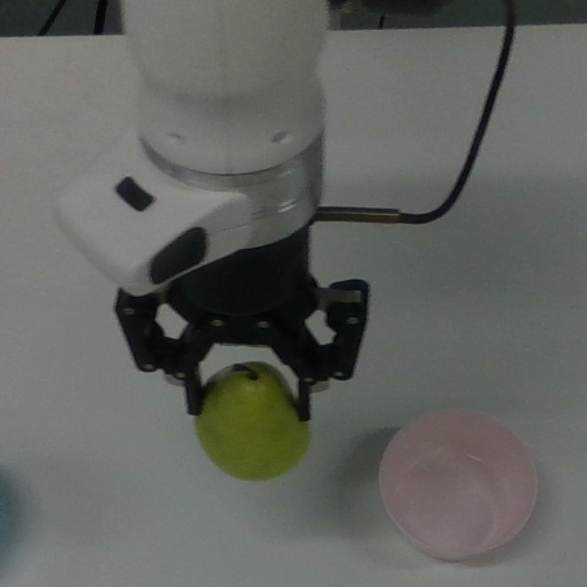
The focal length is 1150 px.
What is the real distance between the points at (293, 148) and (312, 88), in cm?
2.8
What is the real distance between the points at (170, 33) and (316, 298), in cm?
19.9
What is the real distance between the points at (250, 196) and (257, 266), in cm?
5.2
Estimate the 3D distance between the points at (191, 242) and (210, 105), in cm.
6.6
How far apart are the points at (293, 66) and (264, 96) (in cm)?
1.7
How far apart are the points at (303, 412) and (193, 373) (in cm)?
7.1
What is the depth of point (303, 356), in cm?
66.7
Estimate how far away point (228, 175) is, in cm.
51.9
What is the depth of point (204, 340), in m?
0.649
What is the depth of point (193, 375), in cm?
69.6
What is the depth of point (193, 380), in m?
0.697
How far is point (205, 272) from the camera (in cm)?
58.2
